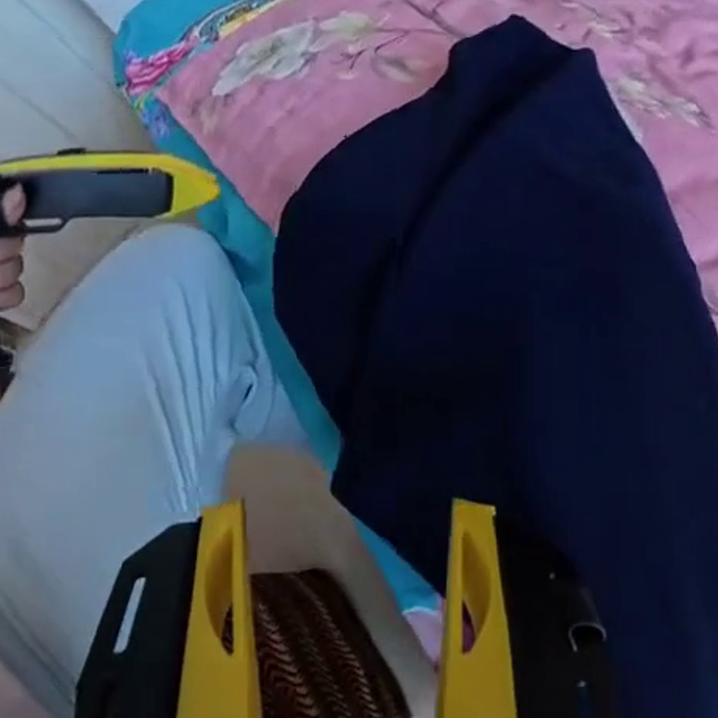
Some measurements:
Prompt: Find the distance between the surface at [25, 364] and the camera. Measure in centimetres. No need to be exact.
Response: 26 centimetres

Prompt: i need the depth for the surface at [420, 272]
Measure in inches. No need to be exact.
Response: 9 inches

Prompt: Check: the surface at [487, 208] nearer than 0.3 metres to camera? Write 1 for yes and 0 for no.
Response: 1

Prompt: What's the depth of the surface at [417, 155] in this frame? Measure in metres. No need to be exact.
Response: 0.25 metres

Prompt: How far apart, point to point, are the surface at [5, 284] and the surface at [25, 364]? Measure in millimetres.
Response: 73 millimetres

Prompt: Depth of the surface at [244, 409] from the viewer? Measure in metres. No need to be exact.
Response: 0.31 metres

